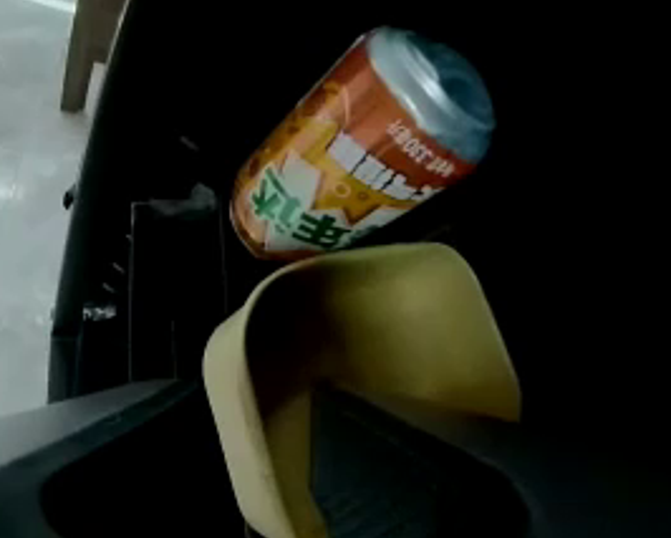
How far is the point at (29, 102) from where the picture was taken?
(A) 33.6 cm (B) 50.0 cm (C) 74.3 cm
(C)
How far off is the point at (79, 223) from whoever took this picture?
(A) 91.4 cm (B) 26.9 cm (C) 49.5 cm
(B)
Depth reading at the point at (29, 359)?
(A) 177.3 cm (B) 104.7 cm (C) 61.8 cm (D) 300.1 cm
(C)
